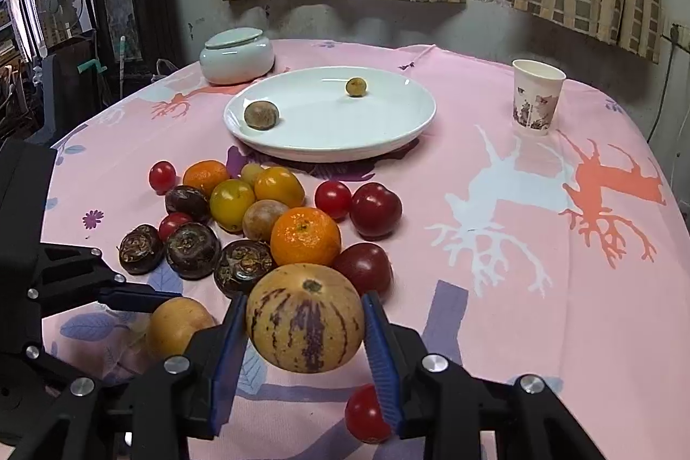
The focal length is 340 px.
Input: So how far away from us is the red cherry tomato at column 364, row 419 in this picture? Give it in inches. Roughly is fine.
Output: 5
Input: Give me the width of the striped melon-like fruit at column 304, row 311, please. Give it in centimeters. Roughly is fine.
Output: 4
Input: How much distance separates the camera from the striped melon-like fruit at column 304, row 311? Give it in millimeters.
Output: 97
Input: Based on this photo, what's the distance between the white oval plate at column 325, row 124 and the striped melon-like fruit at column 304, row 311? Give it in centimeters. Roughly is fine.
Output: 33
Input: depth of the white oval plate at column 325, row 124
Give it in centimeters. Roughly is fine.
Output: 39
